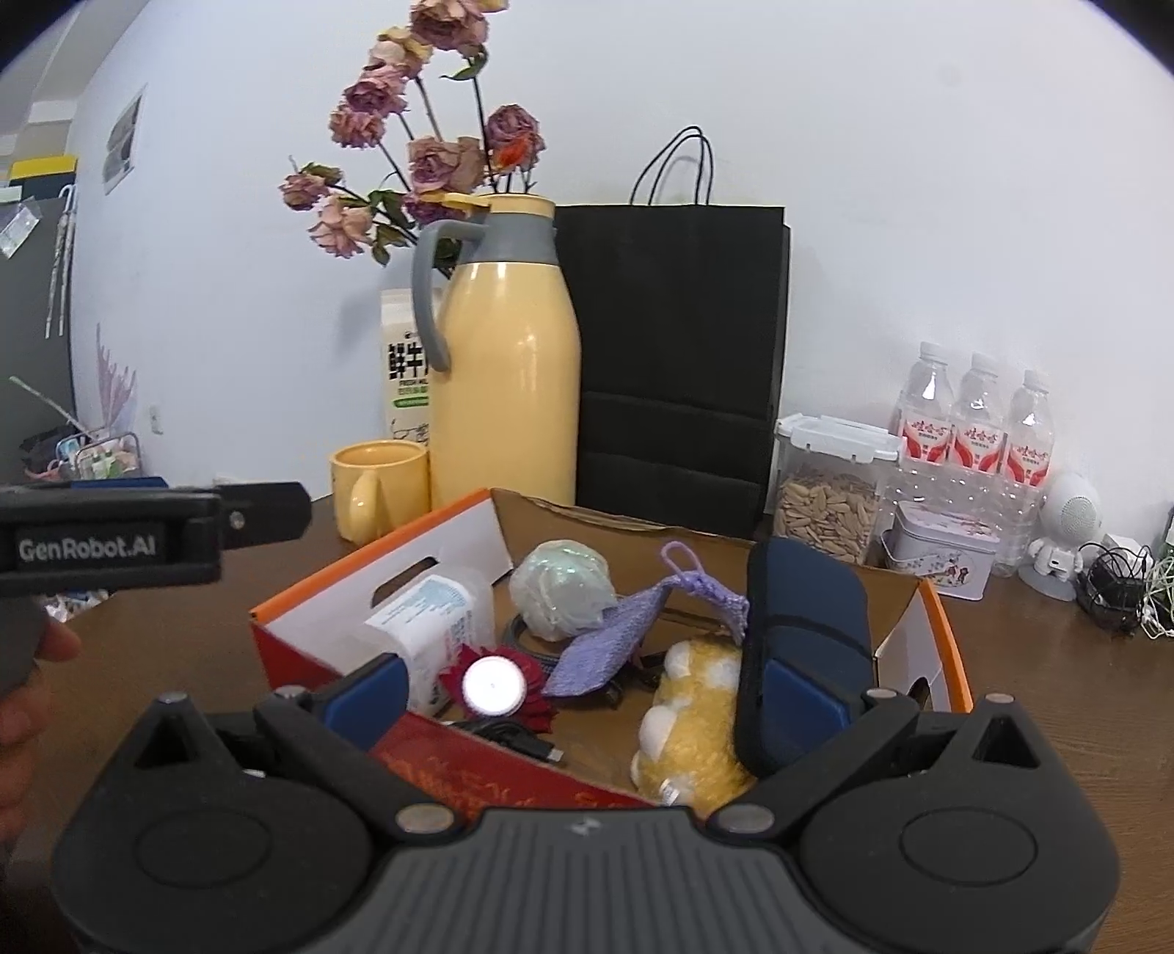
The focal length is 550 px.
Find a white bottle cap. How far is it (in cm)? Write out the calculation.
Position in the image: (495, 684)
Endpoints: (461, 686), (525, 686)
Size in the image = 525 - 461 = 64 px
Physical size ≈ 3.1 cm
Depth = focal length * physical size / size in the image = 550 * 3.1 / 64 = 26.6 cm
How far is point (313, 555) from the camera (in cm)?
45.1
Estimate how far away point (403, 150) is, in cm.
65.1
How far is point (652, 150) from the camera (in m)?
0.530
